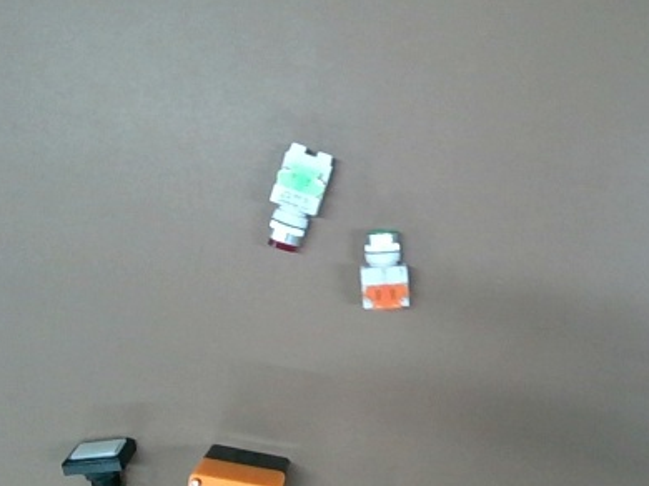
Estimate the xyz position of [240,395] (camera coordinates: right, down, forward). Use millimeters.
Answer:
(-72, 132, 560)

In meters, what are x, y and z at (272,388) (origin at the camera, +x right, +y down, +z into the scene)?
(-0.044, 0.126, 0.558)

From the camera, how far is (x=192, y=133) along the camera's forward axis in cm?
54.8

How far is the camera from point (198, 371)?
1.842 ft

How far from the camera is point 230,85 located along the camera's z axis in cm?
54.3

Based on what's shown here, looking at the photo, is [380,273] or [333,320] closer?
[380,273]

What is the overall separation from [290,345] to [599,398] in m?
0.275

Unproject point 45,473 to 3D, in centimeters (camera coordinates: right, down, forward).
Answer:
(-24.3, 20.3, 57.9)

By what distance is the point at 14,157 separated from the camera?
1.838ft

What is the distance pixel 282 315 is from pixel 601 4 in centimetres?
36.6

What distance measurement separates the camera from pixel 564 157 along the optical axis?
0.525 metres

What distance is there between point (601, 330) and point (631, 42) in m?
0.240

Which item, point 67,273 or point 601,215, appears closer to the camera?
point 601,215

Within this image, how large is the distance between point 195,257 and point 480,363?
0.846 feet

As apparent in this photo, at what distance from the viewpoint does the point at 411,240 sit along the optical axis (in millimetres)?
540

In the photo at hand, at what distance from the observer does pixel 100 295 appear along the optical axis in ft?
1.849

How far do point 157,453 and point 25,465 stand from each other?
115 mm

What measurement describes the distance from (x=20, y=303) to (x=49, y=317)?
1.00 inches

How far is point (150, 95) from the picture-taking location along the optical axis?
54.9cm

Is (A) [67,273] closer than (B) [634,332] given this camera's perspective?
No

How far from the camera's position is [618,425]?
0.535 metres
